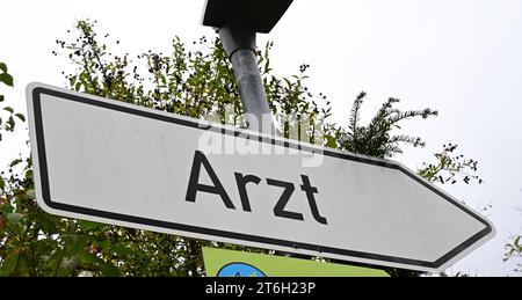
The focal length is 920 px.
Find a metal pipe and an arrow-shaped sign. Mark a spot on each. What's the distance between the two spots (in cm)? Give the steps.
Metal pipe: pixel (248, 77), depth ≈ 214.7 cm
Arrow-shaped sign: pixel (237, 184), depth ≈ 191.5 cm
Offset in the image plane ≈ 24.4 cm
Depth offset = 214.7 − 191.5 = 23.2 cm
Distance = √(offset in the image plane² + depth offset²) = √(24.4² + 23.2²) = 33.7 cm
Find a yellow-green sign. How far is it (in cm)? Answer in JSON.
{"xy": [275, 266], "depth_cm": 180.5}
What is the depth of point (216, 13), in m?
2.165
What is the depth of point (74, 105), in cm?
183.5
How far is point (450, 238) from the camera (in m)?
2.110
